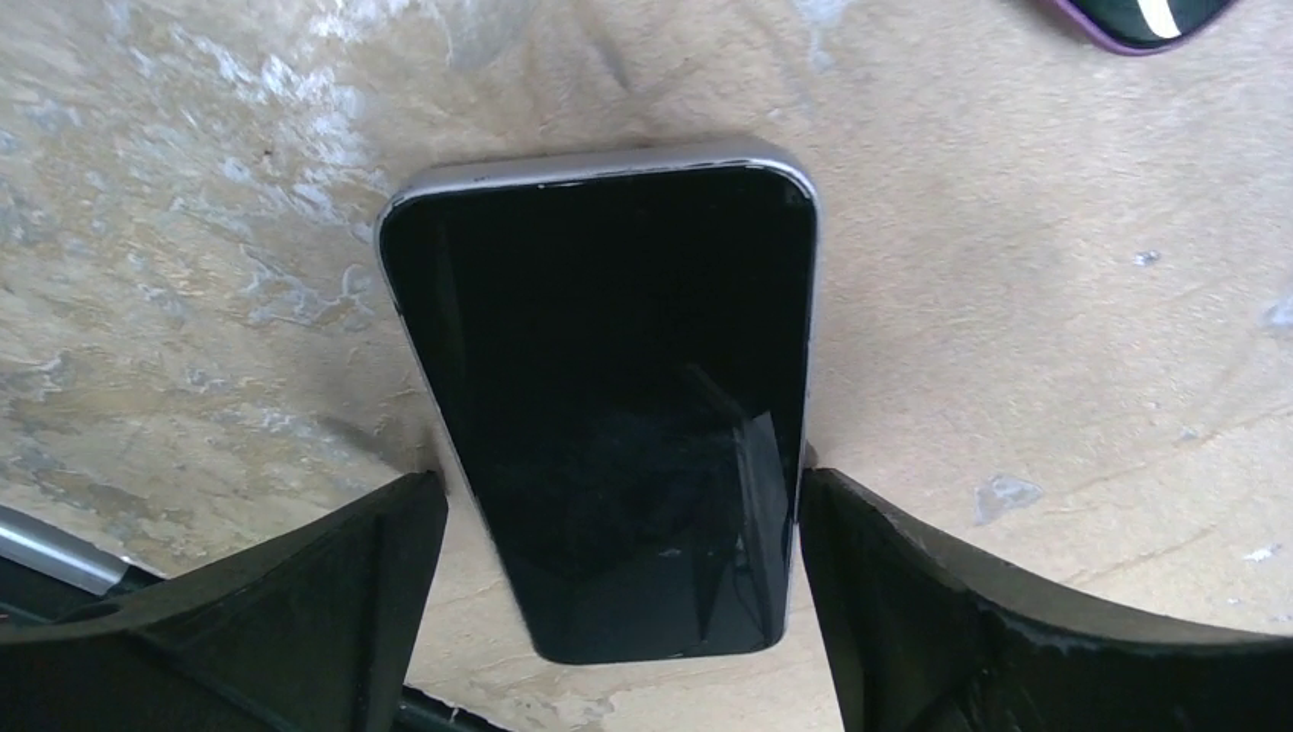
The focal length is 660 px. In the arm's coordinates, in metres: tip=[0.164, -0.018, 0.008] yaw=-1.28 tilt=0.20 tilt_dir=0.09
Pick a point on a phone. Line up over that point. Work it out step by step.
Phone: pixel (599, 275)
Where the gripper would land: (622, 482)
Gap right in the image ≈ -0.002 m
Gap up in the image ≈ 0.057 m
Image right, in the arm's axes = (cos(yaw), sin(yaw)) = (cos(-1.28), sin(-1.28)) = (0.287, -0.958)
Image up, in the arm's axes = (-sin(yaw), cos(yaw)) = (0.958, 0.287)
Move = gap right × image right + gap up × image up = -0.002 × (0.287, -0.958) + 0.057 × (0.958, 0.287) = (0.054, 0.018) m
Target = tip + move = (0.164, -0.018) + (0.054, 0.018) = (0.218, 0.000) m
Distance to move = √(0.054² + 0.018²) = 0.057 m
Lined up before moving (within 0.02 m)? 0.057 ≥ 0.02, so no
